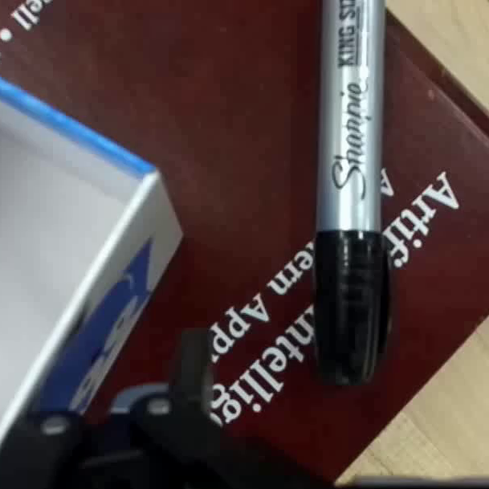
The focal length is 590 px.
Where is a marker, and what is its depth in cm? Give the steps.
Pixel: (352, 270)
Opposite edges: (317, 193), (380, 193)
Size in the image = 380 - 317 = 63 px
Real size: about 2.0 cm
Distance from the camera = focal length * real size / size in the image = 590 * 2.0 / 63 = 18.7 cm
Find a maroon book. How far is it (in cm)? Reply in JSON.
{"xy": [189, 81], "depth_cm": 20.5}
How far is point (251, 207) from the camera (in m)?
0.206
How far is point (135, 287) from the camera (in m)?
0.166
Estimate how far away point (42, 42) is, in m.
0.202
